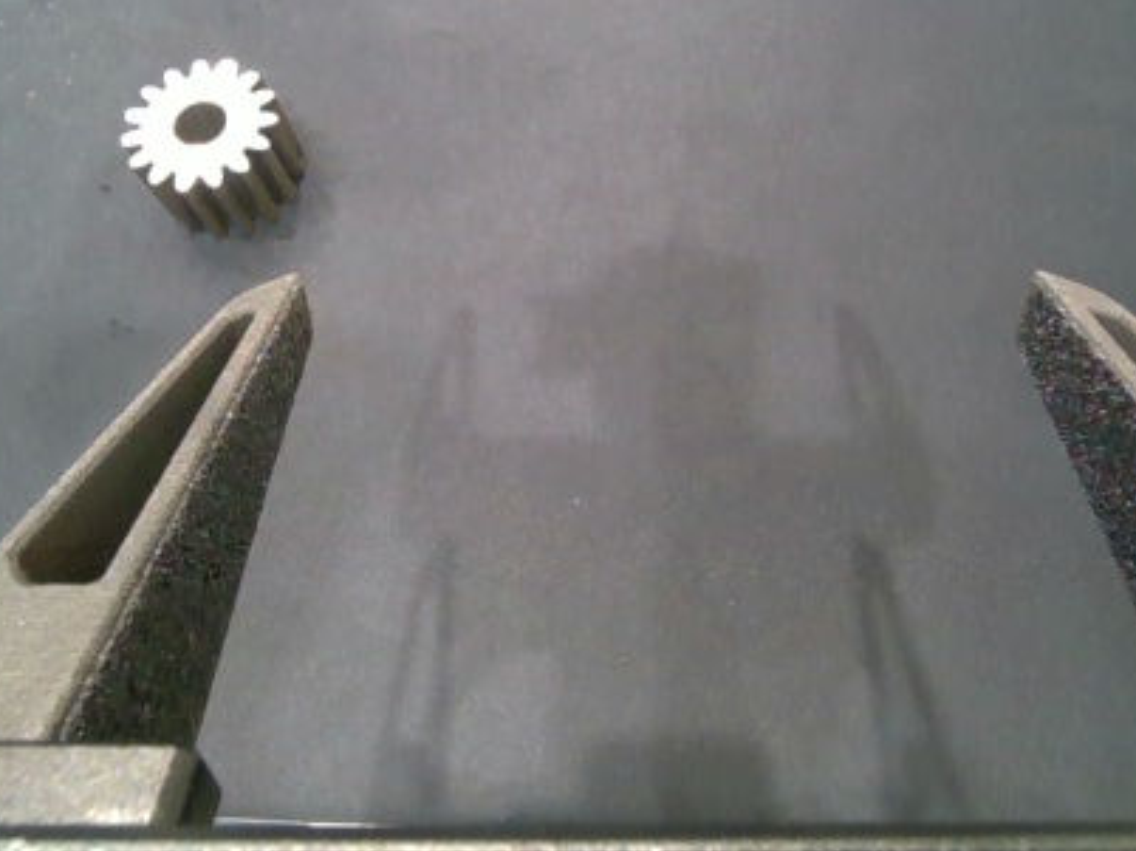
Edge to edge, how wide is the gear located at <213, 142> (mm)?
around 40 millimetres
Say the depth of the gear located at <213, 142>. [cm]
around 23.8 centimetres
